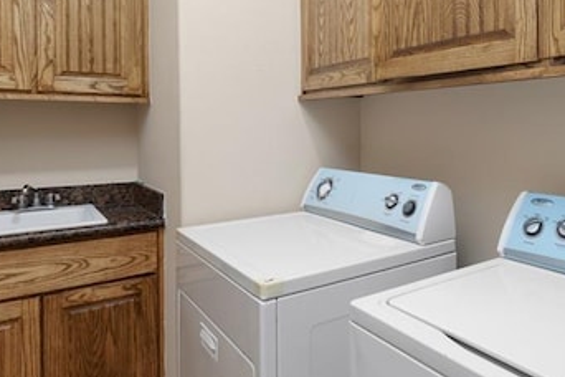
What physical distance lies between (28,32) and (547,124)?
6.66 feet

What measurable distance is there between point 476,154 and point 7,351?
181cm

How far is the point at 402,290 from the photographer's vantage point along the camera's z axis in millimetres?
956

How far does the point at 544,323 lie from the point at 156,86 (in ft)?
5.79

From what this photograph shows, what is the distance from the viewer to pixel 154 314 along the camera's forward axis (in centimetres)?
211

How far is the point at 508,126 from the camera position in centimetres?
134

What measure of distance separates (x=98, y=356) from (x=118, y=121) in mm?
1086

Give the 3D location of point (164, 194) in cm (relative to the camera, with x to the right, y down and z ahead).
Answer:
(-47, 1, 203)

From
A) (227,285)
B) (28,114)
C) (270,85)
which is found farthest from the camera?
(28,114)

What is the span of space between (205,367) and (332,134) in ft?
3.40

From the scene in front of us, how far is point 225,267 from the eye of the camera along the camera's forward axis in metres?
1.30

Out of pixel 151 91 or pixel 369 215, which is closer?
pixel 369 215

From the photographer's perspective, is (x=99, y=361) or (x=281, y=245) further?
(x=99, y=361)

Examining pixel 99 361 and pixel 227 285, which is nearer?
pixel 227 285

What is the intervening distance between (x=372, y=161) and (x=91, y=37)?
134 centimetres

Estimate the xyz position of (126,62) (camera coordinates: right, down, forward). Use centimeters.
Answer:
(-68, -58, 216)

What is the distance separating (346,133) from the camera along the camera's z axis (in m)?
2.06

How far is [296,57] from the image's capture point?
6.21 ft

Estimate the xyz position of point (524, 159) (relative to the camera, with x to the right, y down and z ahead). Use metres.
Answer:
(0.75, -0.09, 1.30)

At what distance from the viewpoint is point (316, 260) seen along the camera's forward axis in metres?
1.25

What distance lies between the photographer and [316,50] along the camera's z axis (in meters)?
1.77

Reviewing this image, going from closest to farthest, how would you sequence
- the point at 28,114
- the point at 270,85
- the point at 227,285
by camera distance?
the point at 227,285 < the point at 270,85 < the point at 28,114

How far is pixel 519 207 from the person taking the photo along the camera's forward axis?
3.65 feet
